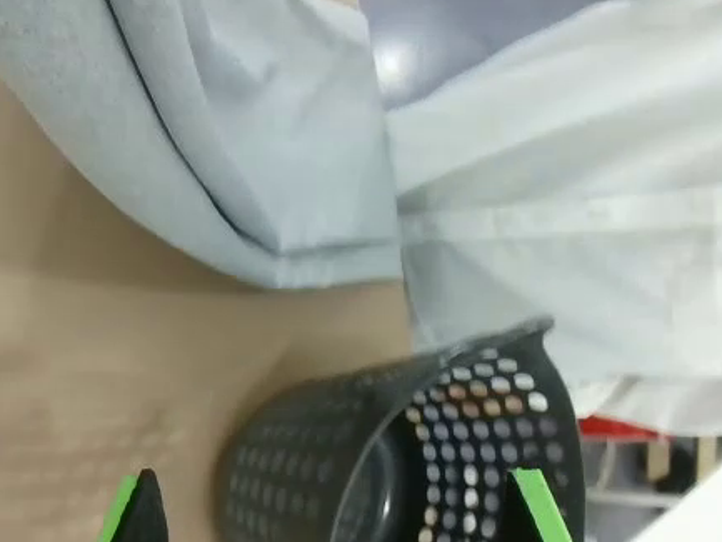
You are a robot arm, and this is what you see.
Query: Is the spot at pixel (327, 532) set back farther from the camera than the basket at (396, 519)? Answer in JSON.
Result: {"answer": false}
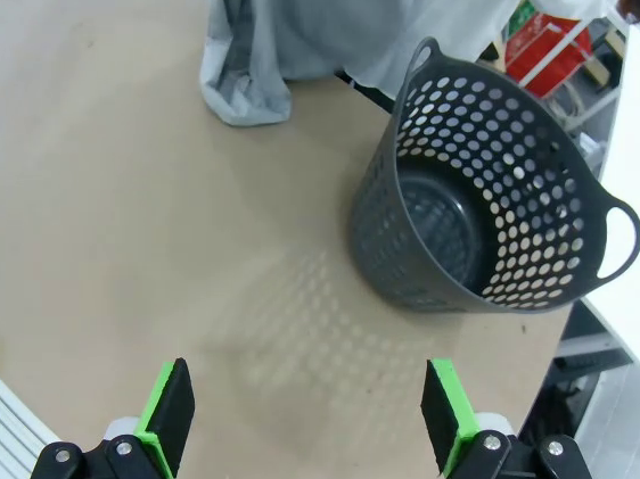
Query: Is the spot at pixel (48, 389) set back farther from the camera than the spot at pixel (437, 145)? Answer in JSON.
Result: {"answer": false}
